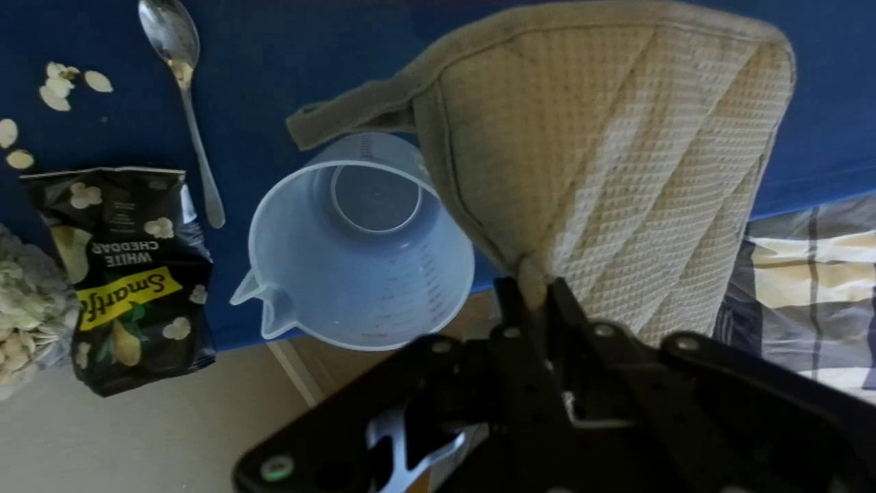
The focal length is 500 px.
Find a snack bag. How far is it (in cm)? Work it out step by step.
Location: (139, 274)
Edges: (101, 167), (160, 379)
Span in pixels = √((160 - 101)² + (379 - 167)²) = 220 px
True span ≈ 16.5 cm
Distance from the camera = focal length · true span / span in pixels = 500 · 16.5 / 220 = 37.5 cm
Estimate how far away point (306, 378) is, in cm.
170.3
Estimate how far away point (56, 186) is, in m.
0.37
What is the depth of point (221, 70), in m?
0.36
